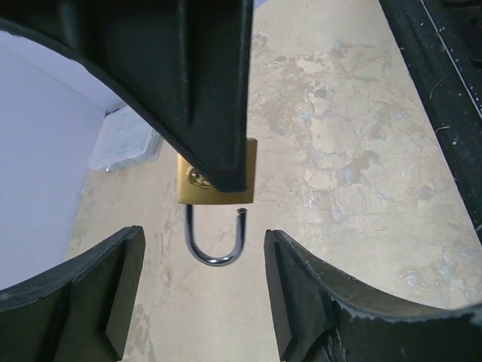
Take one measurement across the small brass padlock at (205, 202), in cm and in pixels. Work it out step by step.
Actual size: about 3.4 cm
Opposite edges: (179, 202), (251, 202)
Size in pixels = 251 - 179 = 72 px
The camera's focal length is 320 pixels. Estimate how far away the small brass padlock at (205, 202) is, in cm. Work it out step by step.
Depth = focal length * actual size / size in pixels = 320 * 3.4 / 72 = 15.1 cm
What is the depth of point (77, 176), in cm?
79.1
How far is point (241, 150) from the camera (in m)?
0.136
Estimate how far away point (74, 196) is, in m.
0.771
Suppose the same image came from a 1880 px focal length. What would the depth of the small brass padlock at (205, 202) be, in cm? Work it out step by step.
Depth = focal length * actual size / size in pixels = 1880 * 3.4 / 72 = 88.8 cm
